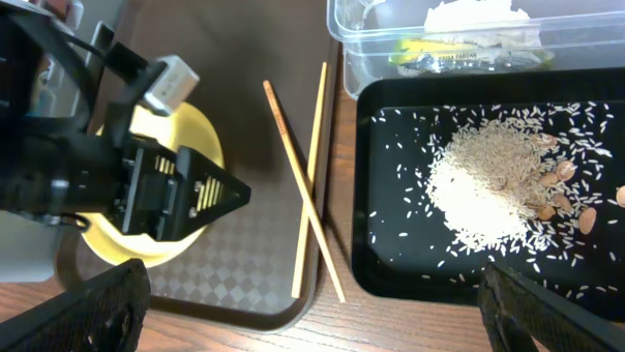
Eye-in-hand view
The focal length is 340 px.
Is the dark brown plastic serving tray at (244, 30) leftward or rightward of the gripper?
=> Hmm, left.
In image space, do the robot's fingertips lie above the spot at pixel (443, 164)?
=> No.
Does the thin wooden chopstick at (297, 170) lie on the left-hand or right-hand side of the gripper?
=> I'd say left.
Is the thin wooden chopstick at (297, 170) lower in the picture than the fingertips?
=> No.
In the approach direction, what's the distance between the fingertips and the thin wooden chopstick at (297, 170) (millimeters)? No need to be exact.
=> 231 millimeters in the pointing direction.
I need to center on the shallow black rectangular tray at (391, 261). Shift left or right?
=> Going by the photo, right.
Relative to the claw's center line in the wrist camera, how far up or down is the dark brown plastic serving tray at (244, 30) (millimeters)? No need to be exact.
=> Nudge it 55 millimeters up.
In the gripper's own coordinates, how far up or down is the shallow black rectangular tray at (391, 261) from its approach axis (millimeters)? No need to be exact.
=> Shift 128 millimeters down.
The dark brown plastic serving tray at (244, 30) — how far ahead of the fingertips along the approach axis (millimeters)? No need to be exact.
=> That'd be 362 millimeters.
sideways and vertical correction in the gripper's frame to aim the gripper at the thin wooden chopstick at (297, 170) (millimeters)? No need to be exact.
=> It's 13 millimeters left and 69 millimeters down.
